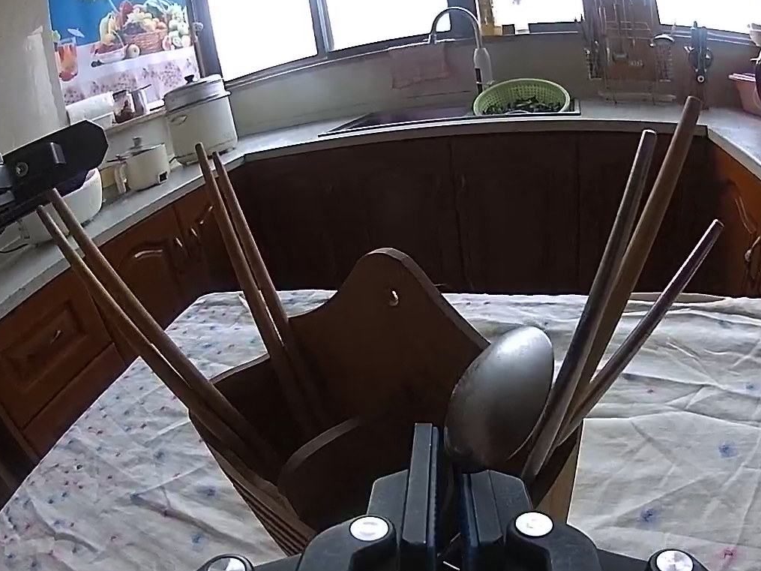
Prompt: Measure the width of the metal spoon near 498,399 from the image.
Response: Approximately 2.2 centimetres.

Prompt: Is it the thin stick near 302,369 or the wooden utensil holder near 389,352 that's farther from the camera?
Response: Farther: the thin stick

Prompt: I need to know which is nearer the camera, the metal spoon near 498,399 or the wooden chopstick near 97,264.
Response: The metal spoon, it seems.

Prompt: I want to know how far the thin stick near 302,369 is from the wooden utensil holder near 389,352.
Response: The distance is about 5.6 centimetres.

